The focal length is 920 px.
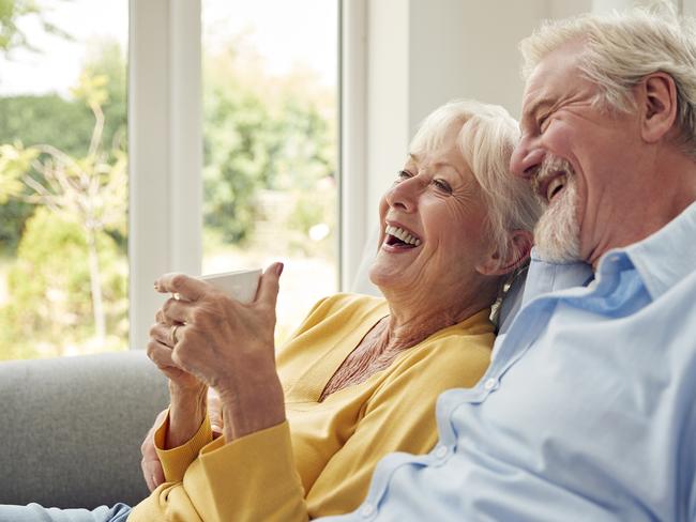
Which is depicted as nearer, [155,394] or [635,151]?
[635,151]

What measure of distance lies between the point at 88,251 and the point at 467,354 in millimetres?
1607

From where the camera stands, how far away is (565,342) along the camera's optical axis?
1.21m

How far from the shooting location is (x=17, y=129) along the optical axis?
2.62 metres

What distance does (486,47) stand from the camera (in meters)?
2.84

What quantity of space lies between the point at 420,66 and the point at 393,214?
1181 millimetres

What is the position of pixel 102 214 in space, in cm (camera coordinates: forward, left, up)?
(274, 73, 14)

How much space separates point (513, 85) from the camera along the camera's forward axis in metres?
2.84

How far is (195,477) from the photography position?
1499 millimetres

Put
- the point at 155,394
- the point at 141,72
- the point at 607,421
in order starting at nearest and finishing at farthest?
the point at 607,421 → the point at 155,394 → the point at 141,72

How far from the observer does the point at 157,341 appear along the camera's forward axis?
146 cm

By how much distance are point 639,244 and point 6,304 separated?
6.50 ft

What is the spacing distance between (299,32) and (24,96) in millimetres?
897

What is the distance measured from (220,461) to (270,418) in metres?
0.09

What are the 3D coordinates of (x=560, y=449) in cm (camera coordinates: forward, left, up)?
(112, -26, -23)

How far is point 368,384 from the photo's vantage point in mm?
1526

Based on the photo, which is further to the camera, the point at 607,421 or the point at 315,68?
the point at 315,68

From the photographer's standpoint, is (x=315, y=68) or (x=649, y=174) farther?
(x=315, y=68)

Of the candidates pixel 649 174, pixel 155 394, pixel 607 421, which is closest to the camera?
pixel 607 421

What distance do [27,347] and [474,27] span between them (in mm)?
1651

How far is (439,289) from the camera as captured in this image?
5.35 ft

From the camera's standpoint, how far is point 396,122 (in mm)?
2848

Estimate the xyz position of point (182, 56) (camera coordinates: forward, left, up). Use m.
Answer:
(2.73, 0.49, 0.61)
